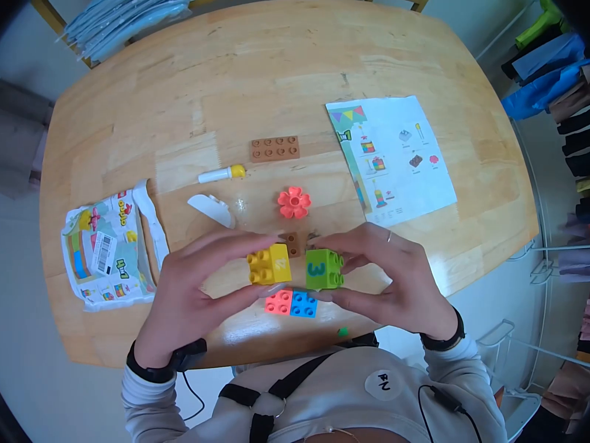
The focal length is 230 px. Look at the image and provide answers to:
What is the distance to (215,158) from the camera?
0.296m

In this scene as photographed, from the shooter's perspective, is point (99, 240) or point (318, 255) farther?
point (99, 240)

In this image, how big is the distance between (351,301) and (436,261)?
0.704ft

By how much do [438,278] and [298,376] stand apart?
0.257 metres

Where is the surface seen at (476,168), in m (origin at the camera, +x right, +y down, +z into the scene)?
(0.349, -0.105, 0.322)

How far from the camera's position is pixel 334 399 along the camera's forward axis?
16.2 centimetres

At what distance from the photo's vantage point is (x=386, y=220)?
0.302 meters

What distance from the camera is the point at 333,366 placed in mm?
215

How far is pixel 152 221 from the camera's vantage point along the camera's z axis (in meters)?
0.279

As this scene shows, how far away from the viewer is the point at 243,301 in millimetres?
175

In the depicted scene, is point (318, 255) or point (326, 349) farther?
point (326, 349)

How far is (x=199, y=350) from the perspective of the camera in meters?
0.217

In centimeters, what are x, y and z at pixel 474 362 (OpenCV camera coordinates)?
(25.7, 19.5, 19.5)

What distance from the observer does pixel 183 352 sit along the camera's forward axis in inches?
8.04

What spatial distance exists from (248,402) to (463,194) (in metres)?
0.433

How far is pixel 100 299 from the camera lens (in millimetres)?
235

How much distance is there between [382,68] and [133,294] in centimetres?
56.8

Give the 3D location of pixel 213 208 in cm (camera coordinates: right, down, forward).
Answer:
(-9.6, -1.6, 25.8)

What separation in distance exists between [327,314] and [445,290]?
20.3cm

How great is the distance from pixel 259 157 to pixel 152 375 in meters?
0.299
